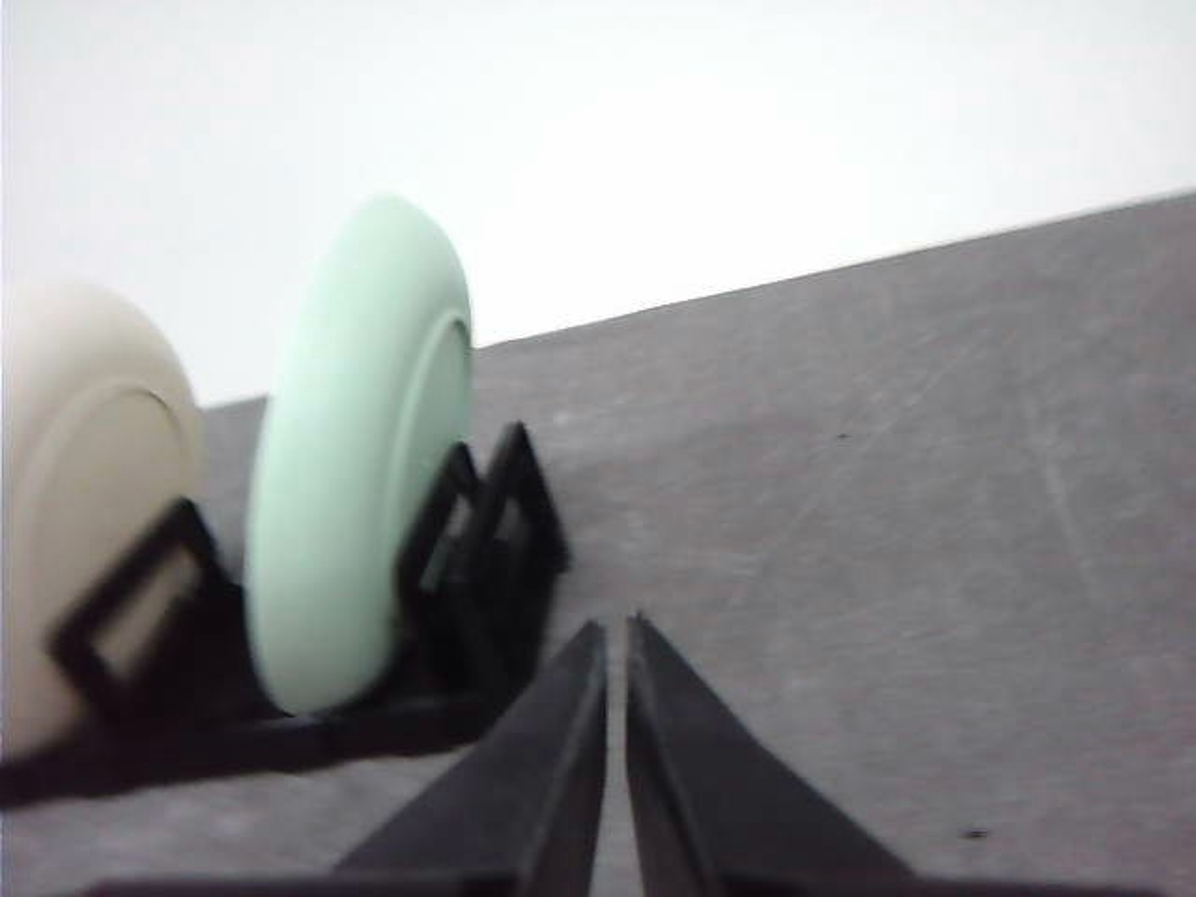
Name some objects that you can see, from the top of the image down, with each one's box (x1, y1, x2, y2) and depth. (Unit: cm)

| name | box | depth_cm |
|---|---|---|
| mint green plate | [247, 196, 471, 714] | 25.4 |
| beige plate | [0, 286, 200, 759] | 33.8 |
| black dish rack | [0, 422, 568, 807] | 29.8 |

